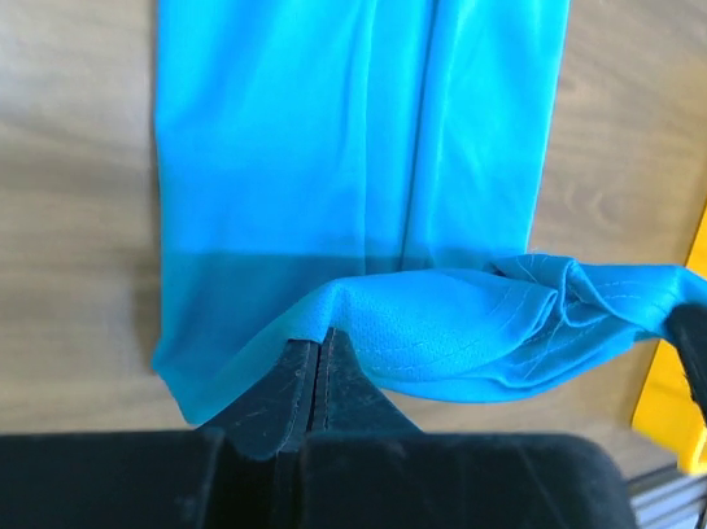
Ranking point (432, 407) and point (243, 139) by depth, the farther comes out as point (432, 407).
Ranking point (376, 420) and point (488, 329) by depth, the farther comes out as point (488, 329).
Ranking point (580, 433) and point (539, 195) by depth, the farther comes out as point (580, 433).
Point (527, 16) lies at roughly 26.7 cm from the camera.
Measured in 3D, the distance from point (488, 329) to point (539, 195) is 18.5 cm.
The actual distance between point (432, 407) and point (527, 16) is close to 22.8 cm.
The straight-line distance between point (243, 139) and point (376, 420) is 15.1 cm.
